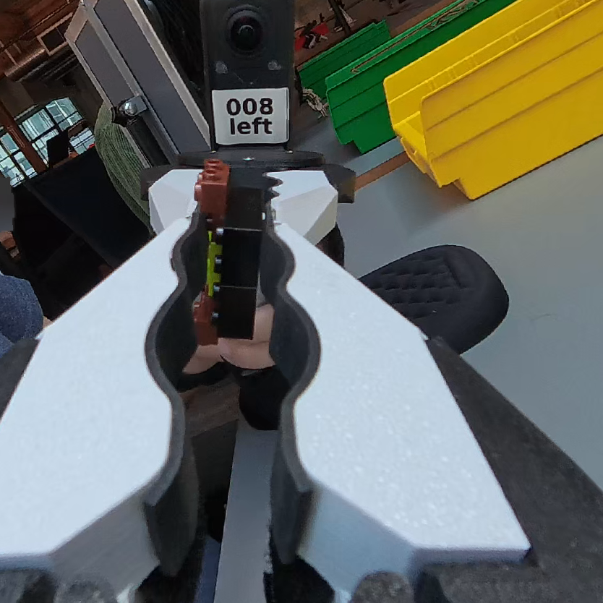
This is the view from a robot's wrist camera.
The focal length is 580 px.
Input: Estimate the distance from the camera to the surface at x=370, y=527.
Output: About 6.9cm.
Input: Estimate the distance from the camera to the surface at x=421, y=154.
Output: About 52.1cm.
Input: Estimate the distance from the camera to the surface at x=415, y=335.
Output: About 9.8cm.
Input: Estimate the distance from the camera to the surface at x=392, y=94.
Output: About 65.4cm.
Input: Estimate the distance from the camera to the surface at x=131, y=162.
Output: About 114.4cm.
Input: Estimate how far the surface at x=392, y=94 lies from the surface at x=421, y=154 in the physical scene.
Output: About 16.8cm.
